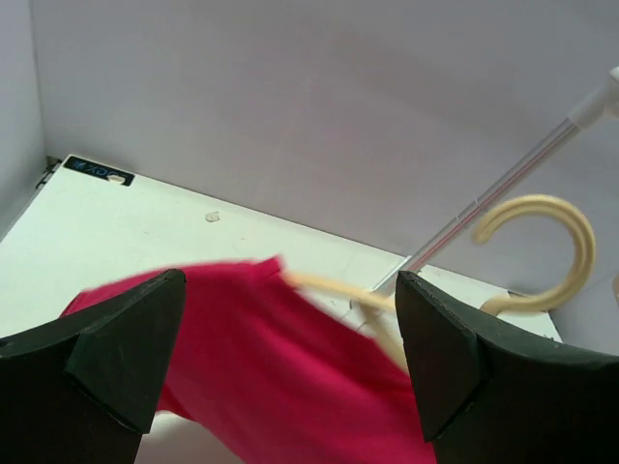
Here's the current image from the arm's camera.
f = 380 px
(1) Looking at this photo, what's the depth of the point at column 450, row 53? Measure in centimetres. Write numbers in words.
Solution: Fifty-four centimetres
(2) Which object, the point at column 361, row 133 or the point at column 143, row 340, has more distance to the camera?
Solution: The point at column 361, row 133
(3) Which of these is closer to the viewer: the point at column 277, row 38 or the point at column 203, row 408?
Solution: The point at column 203, row 408
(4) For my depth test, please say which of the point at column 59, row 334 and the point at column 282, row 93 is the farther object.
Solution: The point at column 282, row 93
